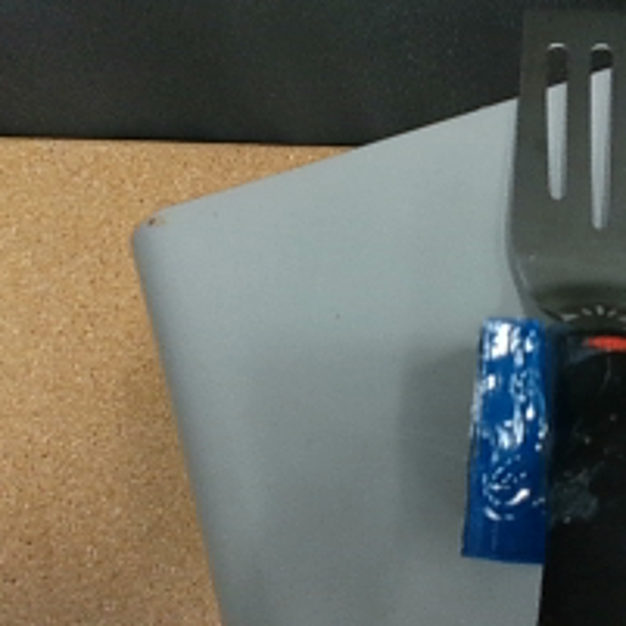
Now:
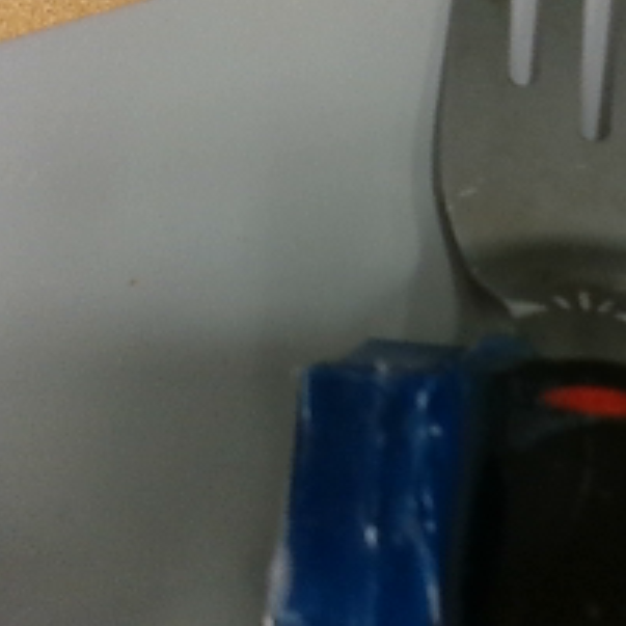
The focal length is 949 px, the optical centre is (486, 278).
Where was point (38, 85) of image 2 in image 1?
[274, 206]
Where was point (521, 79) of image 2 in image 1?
[557, 196]
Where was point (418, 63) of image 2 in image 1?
[495, 189]
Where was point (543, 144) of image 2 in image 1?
[571, 232]
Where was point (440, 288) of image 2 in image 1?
[515, 314]
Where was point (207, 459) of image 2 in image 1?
[388, 411]
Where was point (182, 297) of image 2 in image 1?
[367, 323]
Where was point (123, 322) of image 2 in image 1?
[334, 337]
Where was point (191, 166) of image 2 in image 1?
[367, 250]
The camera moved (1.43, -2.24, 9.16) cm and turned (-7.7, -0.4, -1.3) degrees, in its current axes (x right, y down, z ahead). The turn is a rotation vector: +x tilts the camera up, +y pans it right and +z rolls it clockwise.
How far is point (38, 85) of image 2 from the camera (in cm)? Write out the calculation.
Match in image 1: (274, 206)
Lens distortion: small
Without the rotation = (274, 206) rotated by (7.7, 0.4, 1.3) degrees = (280, 71)
Shift in x = 280 − 38 = 242 px
Pixels from centre = 280 − 486 = -206 px
Depth = (focal length × move right − pixels from centre × move ahead) / shift = (949 × 1.43 − (-206) × 9.16) / 242 = (1357.07 − (-1886.96)) / 242 = 3244.03 / 242 = 13.4 cm
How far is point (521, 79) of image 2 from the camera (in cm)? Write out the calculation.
Match in image 1: (557, 196)
Lens distortion: small
Without the rotation = (557, 196) rotated by (7.7, 0.4, 1.3) degrees = (569, 67)
Shift in x = 569 − 521 = 48 px
Pixels from centre = 569 − 486 = 83 px
Depth = (focal length × move right − pixels from centre × move ahead) / shift = (949 × 1.43 − 83 × 9.16) / 48 = (1357.07 − 760.28) / 48 = 596.79 / 48 = 12.4 cm
